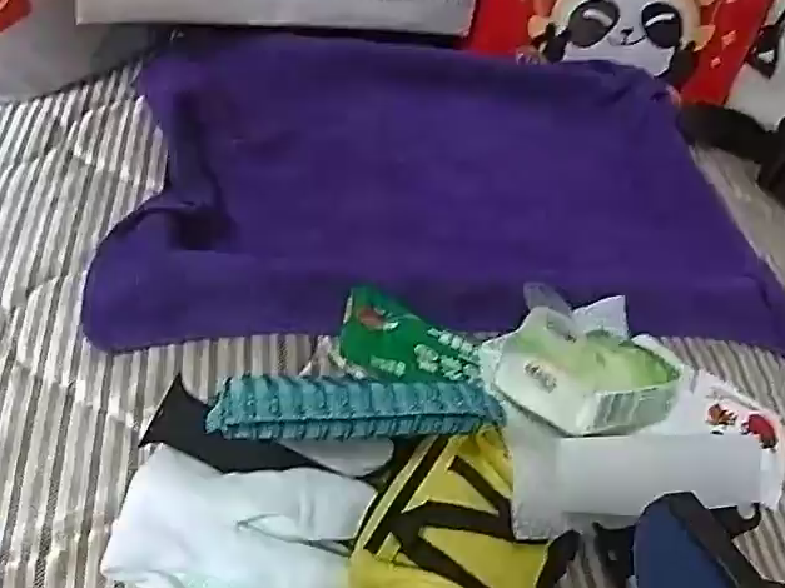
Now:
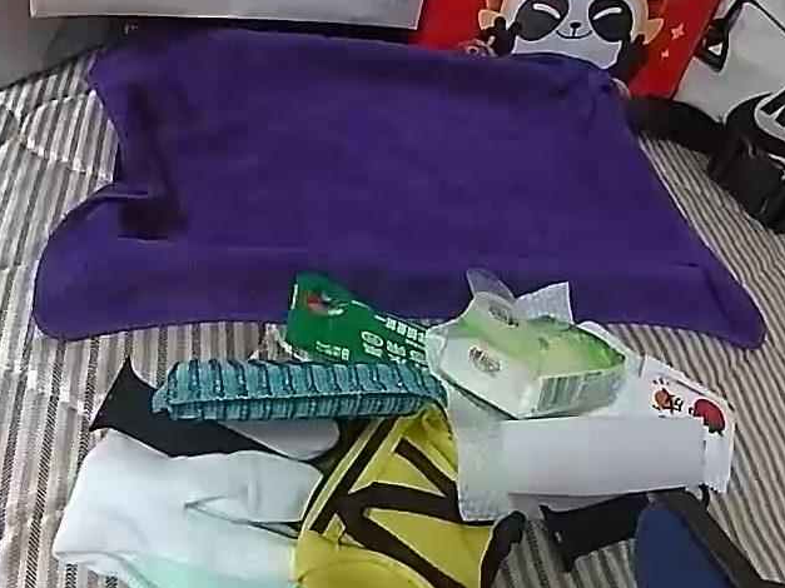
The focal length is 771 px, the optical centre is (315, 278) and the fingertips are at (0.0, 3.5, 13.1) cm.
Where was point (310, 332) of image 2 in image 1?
[364, 346]
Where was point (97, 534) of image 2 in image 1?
[147, 552]
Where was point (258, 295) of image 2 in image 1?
[310, 308]
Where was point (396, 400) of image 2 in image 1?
[454, 421]
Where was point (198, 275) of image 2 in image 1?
[249, 287]
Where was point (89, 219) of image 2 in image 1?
[138, 229]
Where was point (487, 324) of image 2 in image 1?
[544, 339]
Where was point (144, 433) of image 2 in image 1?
[196, 449]
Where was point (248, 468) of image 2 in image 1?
[301, 485]
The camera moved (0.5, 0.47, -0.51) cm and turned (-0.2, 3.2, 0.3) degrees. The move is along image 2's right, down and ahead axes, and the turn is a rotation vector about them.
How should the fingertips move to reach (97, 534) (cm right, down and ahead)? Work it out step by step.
Same point in image 1: (147, 552)
Lens distortion: significant, but it mostly cancels in the depth
Corrected for the turn = (147, 552) rotated by (0.2, -3.2, -0.3) degrees = (103, 554)
Shift in y = 554 - 534 = 20 px
Pixels from centre = 554 - 278 = 276 px
Depth = (focal length × move down - pixels from centre × move ahead) / shift = (771 × 0.47 - 276 × (-0.51)) / 20 = (362.37 - (-140.76)) / 20 = 503.13 / 20 = 25.2 cm
Right of the camera ≈ -7.6 cm
Down from the camera ≈ 9.0 cm
From the fingertips = (right, down, depth) - fingertips = (-7.6, 9.0, 25.2) - (0.0, 3.5, 13.1) = (-7.6, 5.5, 12.1) cm
Is that point where the fingertips would close? no
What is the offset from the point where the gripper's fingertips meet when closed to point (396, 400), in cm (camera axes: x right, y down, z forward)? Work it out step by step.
Same point in image 1: (454, 421)
Lens distortion: too large to triangulate
Depth by eye ≈ 29.7 cm
Right of the camera = (x - centre x) × depth / focal length = (396 - 315) × 29.7 / 771 = 3.1 cm
Down from the camera = (y - centre y) × depth / focal length = (400 - 278) × 29.7 / 771 = 4.7 cm
From the fingertips = (right, down, depth) - fingertips = (3.1, 4.7, 29.7) - (0.0, 3.5, 13.1) = (3.1, 1.2, 16.6) cm
Is that point where the fingertips would close? no
